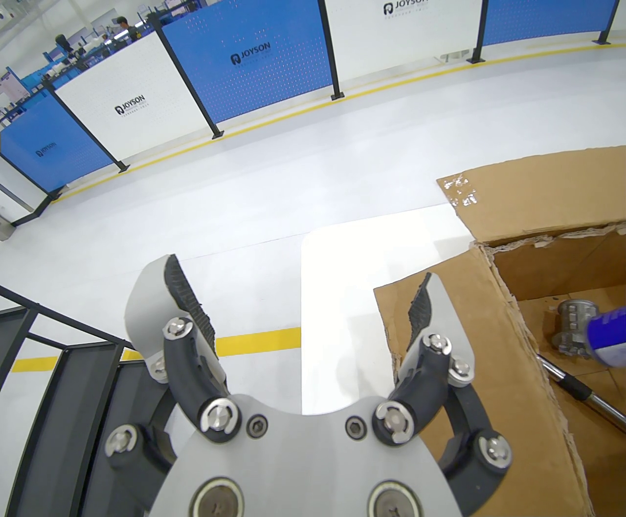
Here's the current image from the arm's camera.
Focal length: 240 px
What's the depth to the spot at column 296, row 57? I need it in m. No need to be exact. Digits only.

2.15

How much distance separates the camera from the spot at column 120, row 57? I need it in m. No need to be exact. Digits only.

2.02

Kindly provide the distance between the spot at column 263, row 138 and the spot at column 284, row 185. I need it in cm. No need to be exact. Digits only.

91

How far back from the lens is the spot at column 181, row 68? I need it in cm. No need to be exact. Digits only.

215

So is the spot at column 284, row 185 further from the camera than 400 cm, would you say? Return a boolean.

False

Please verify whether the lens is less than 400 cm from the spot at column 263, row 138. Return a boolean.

True

